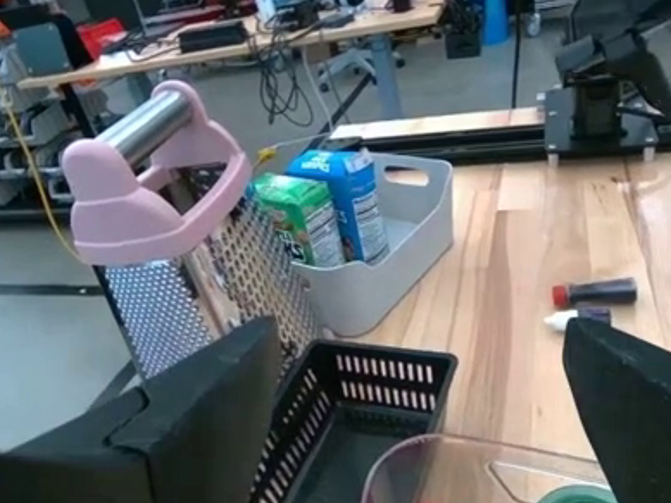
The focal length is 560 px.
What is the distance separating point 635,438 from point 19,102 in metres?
3.011

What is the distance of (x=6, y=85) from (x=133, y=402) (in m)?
2.933

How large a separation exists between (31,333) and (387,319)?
6.998ft

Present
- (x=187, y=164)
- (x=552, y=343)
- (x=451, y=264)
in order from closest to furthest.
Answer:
(x=187, y=164) → (x=552, y=343) → (x=451, y=264)

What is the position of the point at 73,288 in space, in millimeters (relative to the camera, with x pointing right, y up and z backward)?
(-1114, -158, -2459)

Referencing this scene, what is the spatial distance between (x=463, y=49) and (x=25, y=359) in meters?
2.117

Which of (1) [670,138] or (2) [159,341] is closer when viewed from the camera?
(2) [159,341]

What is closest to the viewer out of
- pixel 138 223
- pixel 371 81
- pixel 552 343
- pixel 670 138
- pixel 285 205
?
pixel 138 223

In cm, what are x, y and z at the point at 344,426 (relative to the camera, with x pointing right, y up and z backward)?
(0.7, -12.8, -41.0)

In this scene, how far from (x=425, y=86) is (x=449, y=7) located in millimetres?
1422

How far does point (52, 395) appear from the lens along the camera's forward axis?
6.219 ft

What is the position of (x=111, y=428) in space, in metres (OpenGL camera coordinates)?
(-0.026, -0.020, -0.066)

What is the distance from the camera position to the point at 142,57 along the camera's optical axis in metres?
2.299

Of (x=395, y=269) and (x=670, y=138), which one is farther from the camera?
(x=670, y=138)

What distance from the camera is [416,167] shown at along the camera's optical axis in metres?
0.583

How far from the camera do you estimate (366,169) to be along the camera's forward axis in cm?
47.3

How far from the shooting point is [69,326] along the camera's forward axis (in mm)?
2221

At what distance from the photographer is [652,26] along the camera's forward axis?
1.324 feet

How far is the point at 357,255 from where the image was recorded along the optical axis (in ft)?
1.655

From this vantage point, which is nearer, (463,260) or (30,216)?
(463,260)

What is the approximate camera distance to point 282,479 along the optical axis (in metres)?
0.370

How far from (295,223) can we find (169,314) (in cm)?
16.2

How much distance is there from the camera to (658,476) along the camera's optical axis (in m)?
0.074
